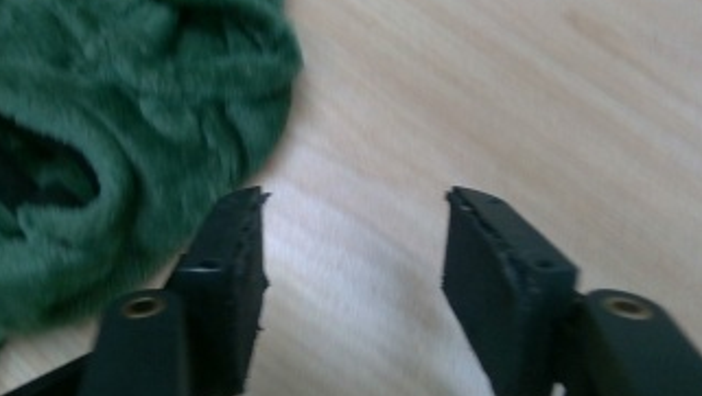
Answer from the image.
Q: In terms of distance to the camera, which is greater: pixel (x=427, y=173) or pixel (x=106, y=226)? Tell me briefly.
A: It would be pixel (x=427, y=173).
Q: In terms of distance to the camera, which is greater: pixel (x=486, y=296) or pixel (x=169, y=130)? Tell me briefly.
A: It would be pixel (x=169, y=130).
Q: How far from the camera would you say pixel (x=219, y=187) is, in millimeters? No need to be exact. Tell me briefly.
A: The depth is 133 millimeters.
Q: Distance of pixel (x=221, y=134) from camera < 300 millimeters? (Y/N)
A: Y.
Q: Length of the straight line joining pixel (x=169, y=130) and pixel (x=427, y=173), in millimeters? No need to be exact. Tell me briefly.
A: About 78 millimeters.
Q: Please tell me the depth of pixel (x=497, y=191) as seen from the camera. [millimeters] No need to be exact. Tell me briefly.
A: About 147 millimeters.
